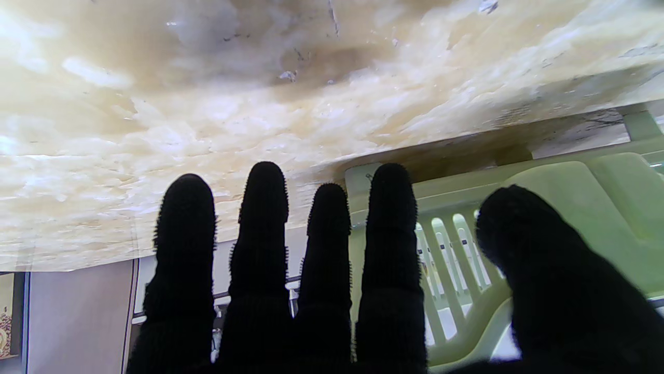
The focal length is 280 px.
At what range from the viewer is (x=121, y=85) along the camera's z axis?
0.135m

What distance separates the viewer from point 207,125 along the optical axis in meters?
0.181

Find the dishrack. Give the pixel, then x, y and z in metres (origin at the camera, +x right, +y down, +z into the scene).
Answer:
(571, 198), at (0.180, 0.009, 0.201)

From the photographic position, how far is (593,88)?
22.6 centimetres

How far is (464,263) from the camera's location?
0.244m

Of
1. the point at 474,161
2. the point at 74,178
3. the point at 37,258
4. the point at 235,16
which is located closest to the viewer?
the point at 235,16

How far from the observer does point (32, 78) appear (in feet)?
0.396

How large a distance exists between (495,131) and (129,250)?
1.971 ft

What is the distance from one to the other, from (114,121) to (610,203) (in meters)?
0.321

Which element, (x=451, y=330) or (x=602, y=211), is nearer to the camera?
(x=602, y=211)

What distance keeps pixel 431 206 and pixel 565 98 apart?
5.61 inches

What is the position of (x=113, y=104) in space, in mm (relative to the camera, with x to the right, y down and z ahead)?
(-107, -42, 145)

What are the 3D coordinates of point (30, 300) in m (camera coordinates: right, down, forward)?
(-0.596, 0.235, 0.569)

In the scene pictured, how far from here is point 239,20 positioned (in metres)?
0.113

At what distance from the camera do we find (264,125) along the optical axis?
7.61 inches

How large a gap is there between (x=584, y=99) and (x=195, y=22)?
31.2 cm

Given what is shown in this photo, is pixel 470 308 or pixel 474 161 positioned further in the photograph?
pixel 474 161

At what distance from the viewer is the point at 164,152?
0.667 feet
